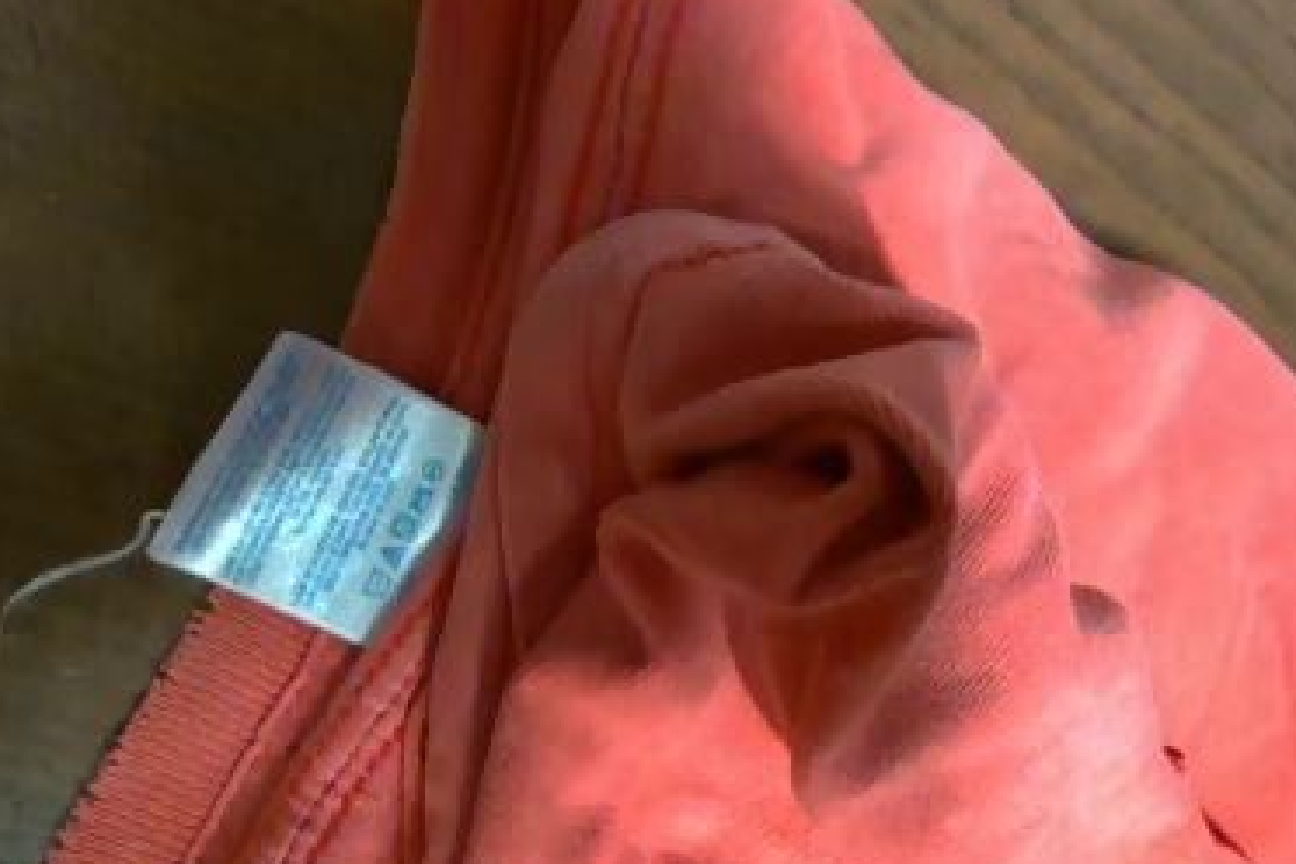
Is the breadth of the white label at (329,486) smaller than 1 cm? no
